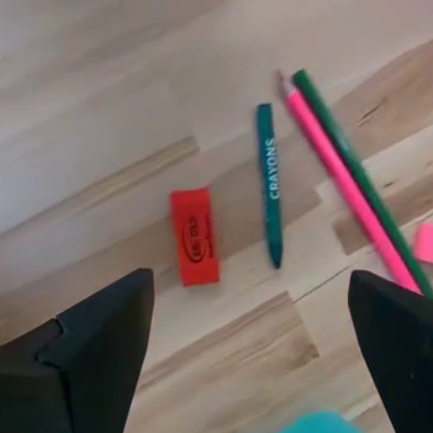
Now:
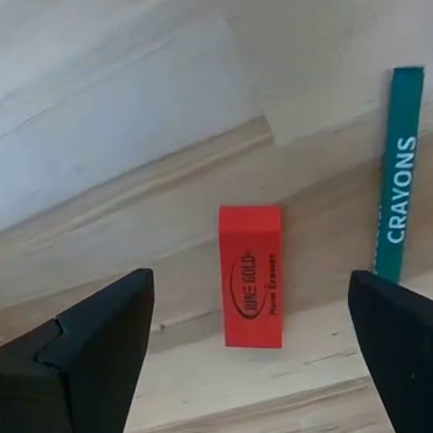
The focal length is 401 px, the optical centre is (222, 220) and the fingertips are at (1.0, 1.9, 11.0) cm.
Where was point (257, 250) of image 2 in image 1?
[197, 214]
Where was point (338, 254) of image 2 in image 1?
[245, 213]
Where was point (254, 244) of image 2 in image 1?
[195, 211]
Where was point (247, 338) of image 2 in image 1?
[196, 277]
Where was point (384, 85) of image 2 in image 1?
[253, 114]
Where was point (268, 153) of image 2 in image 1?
[196, 157]
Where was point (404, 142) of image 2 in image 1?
[269, 141]
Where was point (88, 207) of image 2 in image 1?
[76, 205]
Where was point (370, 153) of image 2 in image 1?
[252, 153]
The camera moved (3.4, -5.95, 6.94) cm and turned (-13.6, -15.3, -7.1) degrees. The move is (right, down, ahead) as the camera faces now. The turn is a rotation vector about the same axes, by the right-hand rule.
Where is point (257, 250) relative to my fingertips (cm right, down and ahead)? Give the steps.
In image 1: (197, 214)
Lens distortion: small
Without the rotation = (197, 214) rotated by (13.6, 15.3, 7.1) degrees = (314, 119)
Parallax in y = 119 - 250 = -131 px
Pixels from centre = 119 - 220 = -101 px
Depth = (focal length * move down - pixels from centre * move ahead) / parallax = (401 * (-5.95) - (-101) * 6.94) / (-131) = (-2385.95 - (-700.94)) / (-131) = -1685.01 / (-131) = 12.9 cm
Right of the camera = (x - centre x) * depth / focal length = (257 - 222) * 12.9 / 401 = 1.1 cm
Down from the camera = (y - centre y) * depth / focal length = (250 - 220) * 12.9 / 401 = 1.0 cm
Offset = (right, down, depth) - fingertips = (1.1, 1.0, 12.9) - (1.0, 1.9, 11.0) = (0.1, -0.9, 1.9) cm
Is that point where the fingertips would close? no
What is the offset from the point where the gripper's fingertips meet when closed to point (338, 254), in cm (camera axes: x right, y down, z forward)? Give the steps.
In image 1: (245, 213)
Lens distortion: small
Without the rotation = (245, 213) rotated by (13.6, 15.3, 7.1) degrees = (367, 122)
Parallax in y = 122 - 254 = -132 px
Pixels from centre = 122 - 220 = -98 px
Depth = (focal length * move down - pixels from centre * move ahead) / parallax = (401 * (-5.95) - (-98) * 6.94) / (-132) = (-2385.95 - (-680.12)) / (-132) = -1705.83 / (-132) = 12.9 cm
Right of the camera = (x - centre x) * depth / focal length = (338 - 222) * 12.9 / 401 = 3.7 cm
Down from the camera = (y - centre y) * depth / focal length = (254 - 220) * 12.9 / 401 = 1.1 cm
Offset = (right, down, depth) - fingertips = (3.7, 1.1, 12.9) - (1.0, 1.9, 11.0) = (2.7, -0.8, 1.9) cm
Is that point where the fingertips would close? no
